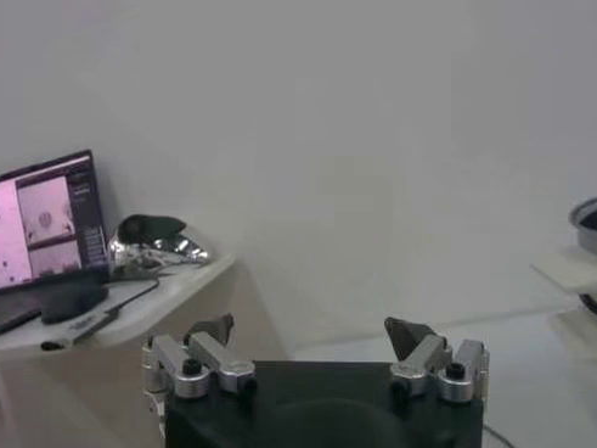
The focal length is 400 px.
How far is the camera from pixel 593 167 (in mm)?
637

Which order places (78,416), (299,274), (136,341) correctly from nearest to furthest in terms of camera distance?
(299,274)
(136,341)
(78,416)

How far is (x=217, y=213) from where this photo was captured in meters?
0.77

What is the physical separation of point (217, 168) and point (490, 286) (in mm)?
539

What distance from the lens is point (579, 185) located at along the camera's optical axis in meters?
0.65

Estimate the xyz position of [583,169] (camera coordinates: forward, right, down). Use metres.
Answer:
(0.641, 0.459, -0.087)

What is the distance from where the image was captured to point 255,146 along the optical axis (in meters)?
0.74

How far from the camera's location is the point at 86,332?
42.6 centimetres

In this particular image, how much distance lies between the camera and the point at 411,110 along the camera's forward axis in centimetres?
67.7

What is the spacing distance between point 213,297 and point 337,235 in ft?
0.92

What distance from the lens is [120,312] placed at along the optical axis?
50.3 centimetres

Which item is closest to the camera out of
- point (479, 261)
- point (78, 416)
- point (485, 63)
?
point (485, 63)

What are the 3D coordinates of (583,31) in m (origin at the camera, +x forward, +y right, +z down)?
(0.609, 0.436, -0.295)

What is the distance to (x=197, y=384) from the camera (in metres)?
0.15

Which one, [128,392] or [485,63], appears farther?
[128,392]

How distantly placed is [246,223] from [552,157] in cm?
53.7

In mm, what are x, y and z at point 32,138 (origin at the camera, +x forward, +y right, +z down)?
(829, -557, -179)

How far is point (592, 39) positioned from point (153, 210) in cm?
80.5

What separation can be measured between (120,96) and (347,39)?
17.50 inches

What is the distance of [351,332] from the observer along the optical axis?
758 millimetres

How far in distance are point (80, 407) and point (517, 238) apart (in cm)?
99.3

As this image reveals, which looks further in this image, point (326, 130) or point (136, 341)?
point (136, 341)
